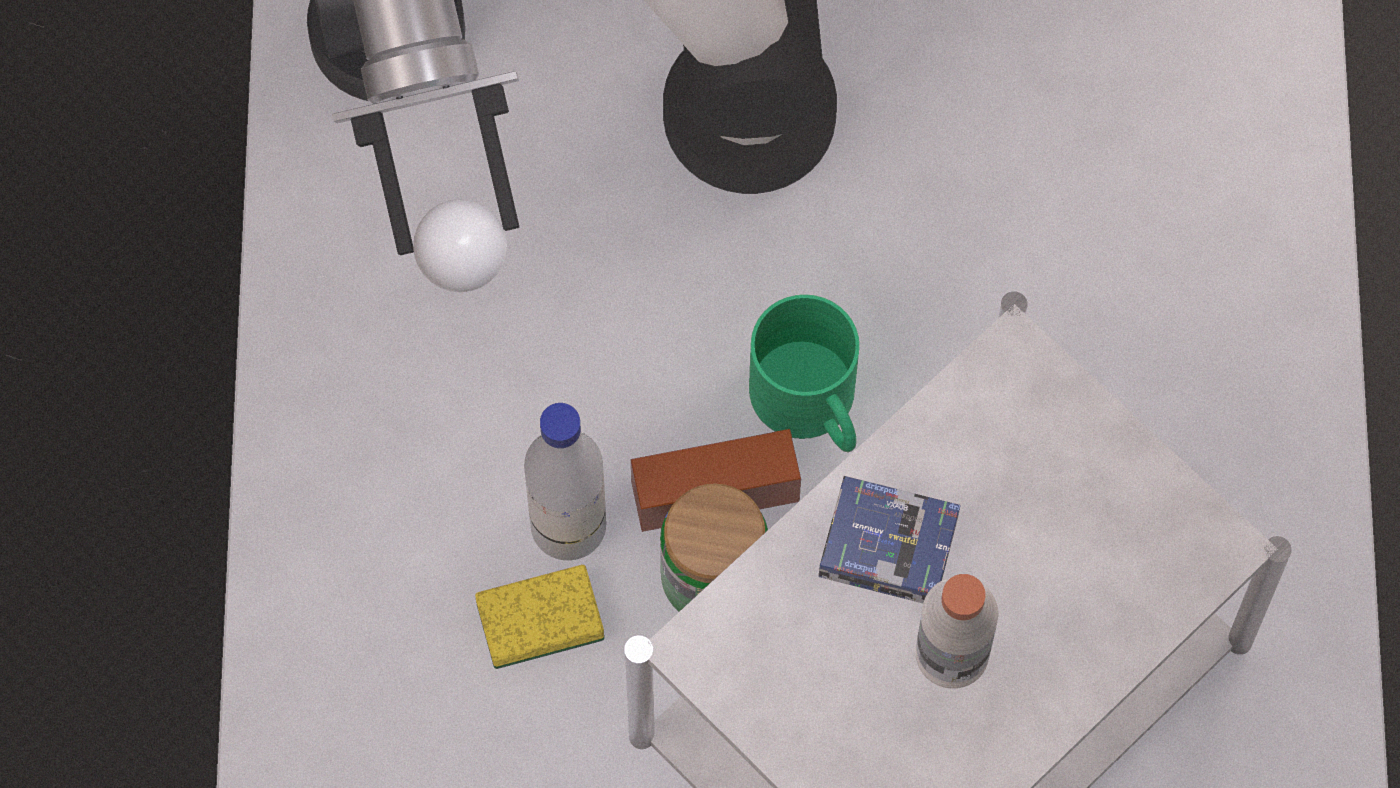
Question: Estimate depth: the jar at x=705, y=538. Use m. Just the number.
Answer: 3.14

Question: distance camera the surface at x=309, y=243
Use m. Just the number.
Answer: 3.35

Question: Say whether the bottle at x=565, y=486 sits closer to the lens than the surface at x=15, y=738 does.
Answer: yes

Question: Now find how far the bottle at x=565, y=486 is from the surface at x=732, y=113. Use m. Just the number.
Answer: 0.34

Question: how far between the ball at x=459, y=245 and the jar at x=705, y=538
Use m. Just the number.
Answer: 0.35

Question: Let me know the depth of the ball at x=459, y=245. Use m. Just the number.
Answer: 2.92

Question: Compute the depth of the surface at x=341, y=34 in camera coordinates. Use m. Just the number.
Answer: 3.30

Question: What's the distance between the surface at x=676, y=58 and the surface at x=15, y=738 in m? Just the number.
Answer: 1.03

